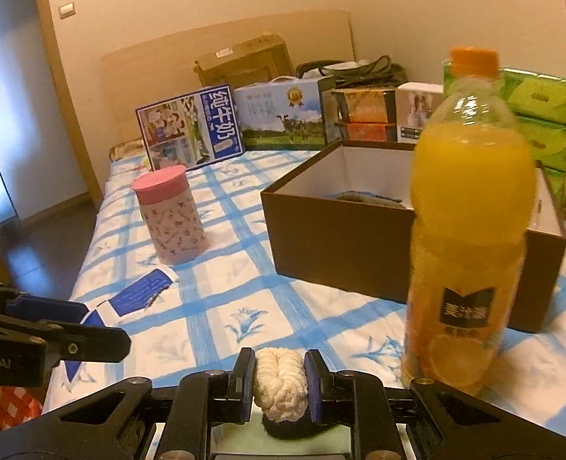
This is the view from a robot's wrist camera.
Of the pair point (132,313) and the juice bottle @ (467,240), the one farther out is point (132,313).
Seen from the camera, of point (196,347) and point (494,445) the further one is point (196,347).
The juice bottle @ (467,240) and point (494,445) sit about 15.8 cm from each other.
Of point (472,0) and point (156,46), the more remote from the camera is point (156,46).
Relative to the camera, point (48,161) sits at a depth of 240.6 cm.
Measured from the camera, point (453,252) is 20.1 cm away.
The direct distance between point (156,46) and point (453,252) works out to 173.0 cm.
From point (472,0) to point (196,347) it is 143.4 cm.
